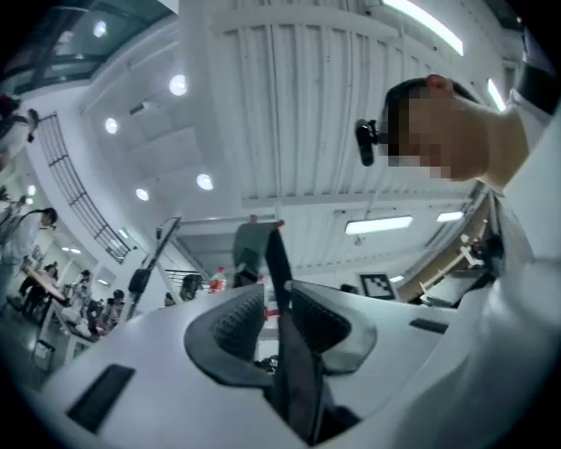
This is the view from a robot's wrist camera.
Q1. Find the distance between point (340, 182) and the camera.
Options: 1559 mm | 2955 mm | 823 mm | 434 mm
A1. 1559 mm

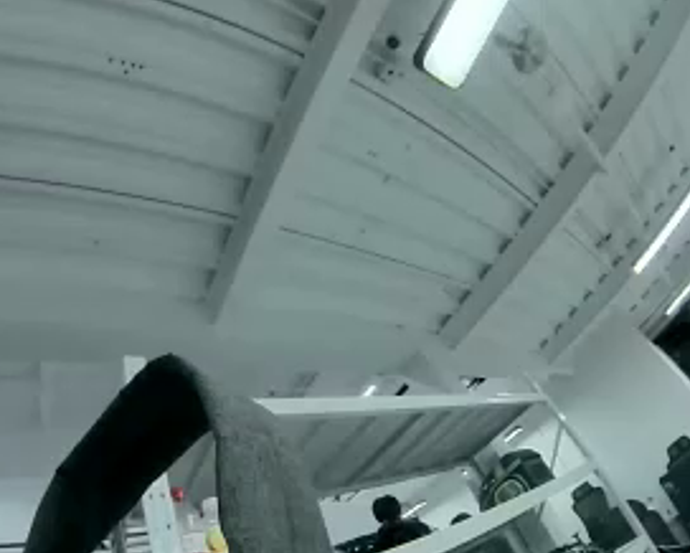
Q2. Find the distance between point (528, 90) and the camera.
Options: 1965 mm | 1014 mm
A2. 1965 mm

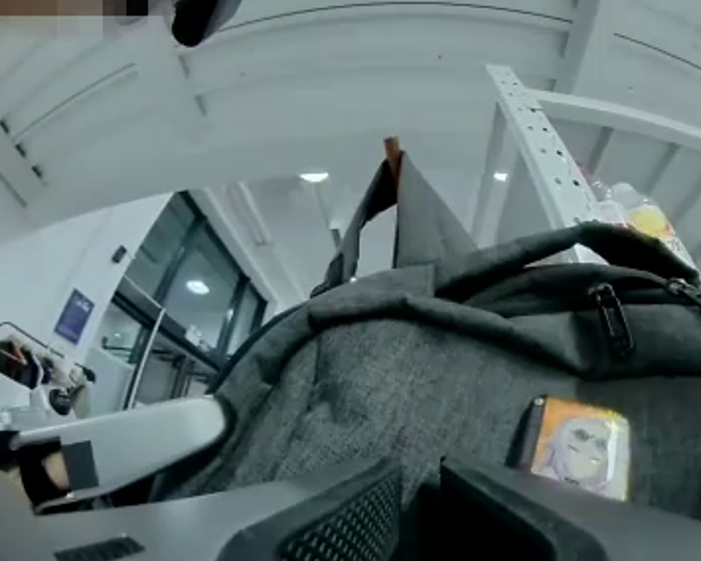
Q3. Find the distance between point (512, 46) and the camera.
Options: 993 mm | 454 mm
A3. 993 mm

